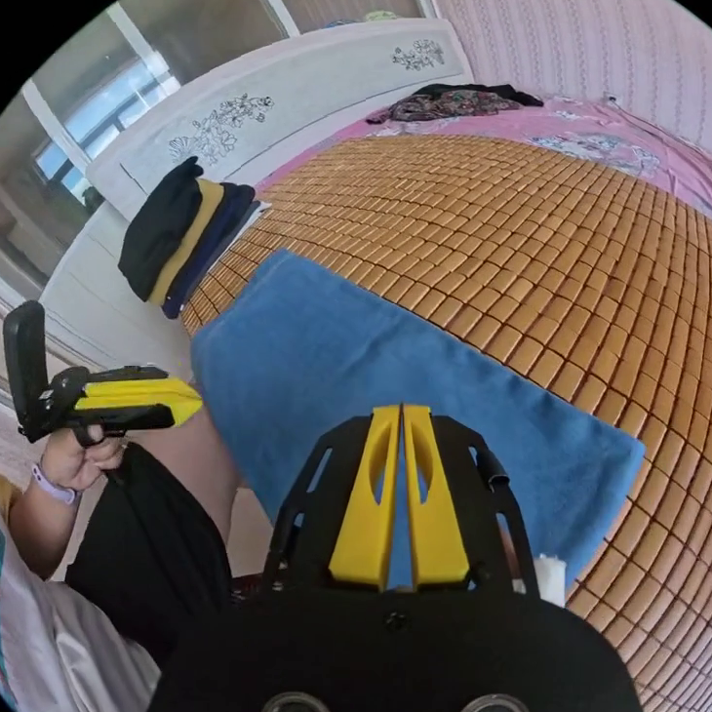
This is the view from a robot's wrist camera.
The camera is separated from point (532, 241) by 39.1 cm.
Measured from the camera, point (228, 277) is 71.2 cm away.
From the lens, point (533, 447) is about 22.9 cm away.
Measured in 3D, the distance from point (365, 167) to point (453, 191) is 40.4 cm.
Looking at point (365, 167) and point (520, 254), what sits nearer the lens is point (520, 254).
